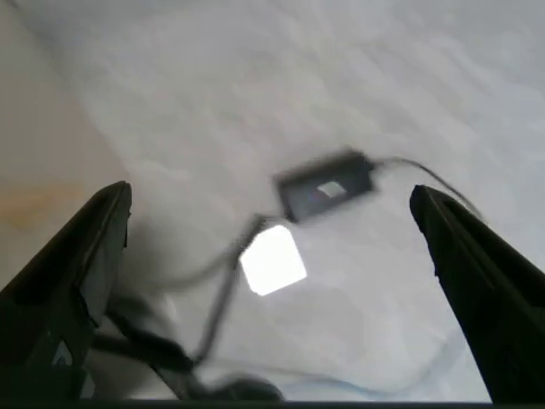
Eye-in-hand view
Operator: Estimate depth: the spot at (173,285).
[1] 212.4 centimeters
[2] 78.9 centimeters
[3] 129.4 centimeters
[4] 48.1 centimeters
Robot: 2
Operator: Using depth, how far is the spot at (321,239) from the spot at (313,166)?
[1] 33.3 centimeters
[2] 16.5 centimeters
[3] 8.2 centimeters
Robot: 2
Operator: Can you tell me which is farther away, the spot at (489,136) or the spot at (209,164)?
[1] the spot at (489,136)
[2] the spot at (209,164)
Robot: 1
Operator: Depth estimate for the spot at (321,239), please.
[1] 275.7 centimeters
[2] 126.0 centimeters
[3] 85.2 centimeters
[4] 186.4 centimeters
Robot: 3
